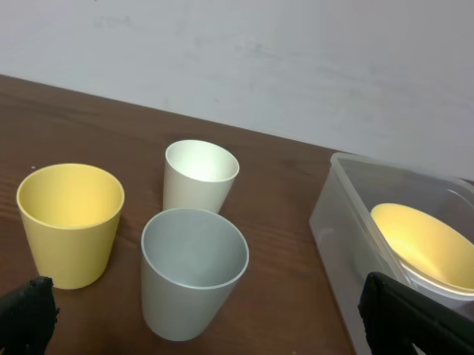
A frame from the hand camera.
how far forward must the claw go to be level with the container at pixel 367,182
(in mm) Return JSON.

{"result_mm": 267}

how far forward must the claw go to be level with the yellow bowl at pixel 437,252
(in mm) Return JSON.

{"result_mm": 210}

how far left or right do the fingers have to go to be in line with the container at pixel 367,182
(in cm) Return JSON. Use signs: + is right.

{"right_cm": 19.7}

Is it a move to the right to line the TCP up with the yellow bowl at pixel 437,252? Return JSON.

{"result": true}

